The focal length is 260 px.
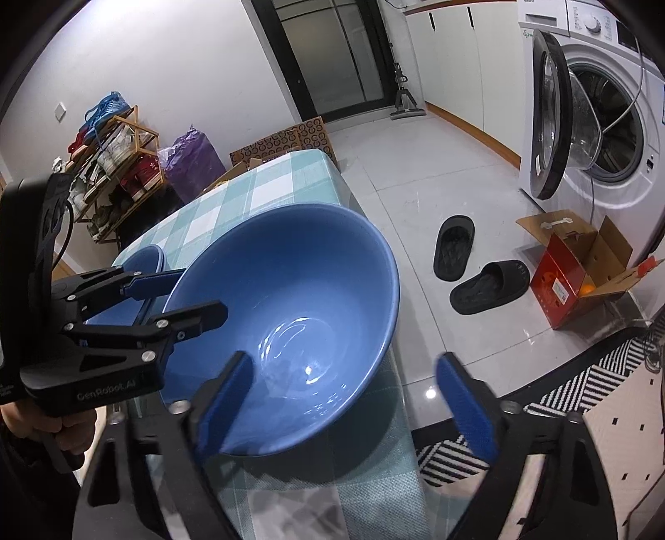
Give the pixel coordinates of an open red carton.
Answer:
(582, 270)

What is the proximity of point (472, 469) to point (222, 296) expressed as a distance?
61.7cm

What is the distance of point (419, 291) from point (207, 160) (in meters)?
1.04

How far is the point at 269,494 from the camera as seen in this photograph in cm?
14.1

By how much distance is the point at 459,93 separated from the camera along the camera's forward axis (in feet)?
3.43

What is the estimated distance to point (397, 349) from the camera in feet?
2.14

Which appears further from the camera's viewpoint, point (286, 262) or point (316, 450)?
point (286, 262)

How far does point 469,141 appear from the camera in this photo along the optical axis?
3.800 feet

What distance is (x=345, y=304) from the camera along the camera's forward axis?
0.602 feet

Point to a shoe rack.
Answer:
[142, 150]

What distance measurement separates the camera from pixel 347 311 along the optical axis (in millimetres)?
182

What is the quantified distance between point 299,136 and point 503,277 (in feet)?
3.49

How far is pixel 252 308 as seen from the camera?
20.7cm

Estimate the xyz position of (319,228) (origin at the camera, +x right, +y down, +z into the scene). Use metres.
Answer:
(-0.018, -0.043, 0.184)

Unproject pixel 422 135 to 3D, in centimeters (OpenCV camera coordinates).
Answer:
(47.5, -93.0, 131.3)

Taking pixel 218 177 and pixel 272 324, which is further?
pixel 218 177

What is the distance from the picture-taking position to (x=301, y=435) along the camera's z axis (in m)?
0.09

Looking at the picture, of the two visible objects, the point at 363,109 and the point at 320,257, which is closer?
the point at 320,257

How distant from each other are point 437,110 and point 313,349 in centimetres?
193.0
